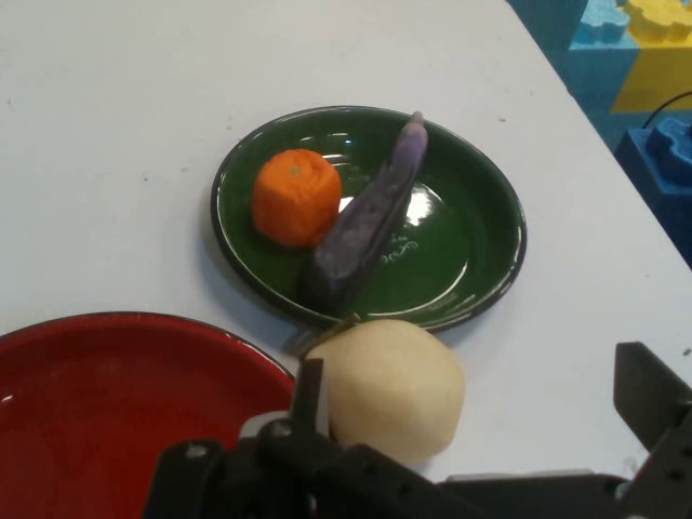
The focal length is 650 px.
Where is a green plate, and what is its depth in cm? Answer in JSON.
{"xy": [476, 283], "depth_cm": 46.0}
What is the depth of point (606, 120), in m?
1.364
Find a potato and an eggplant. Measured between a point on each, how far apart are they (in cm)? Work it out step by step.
Potato: pixel (391, 386), depth: about 33.5 cm
Eggplant: pixel (362, 225), depth: about 43.9 cm
Gap in the image plane: about 8.9 cm
Depth gap = 43.9 - 33.5 = 10.4 cm
Distance = sqrt(gap in the image plane^2 + depth gap^2) = sqrt(8.9^2 + 10.4^2) = 13.7 cm
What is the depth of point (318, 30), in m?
0.665
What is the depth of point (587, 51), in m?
1.202
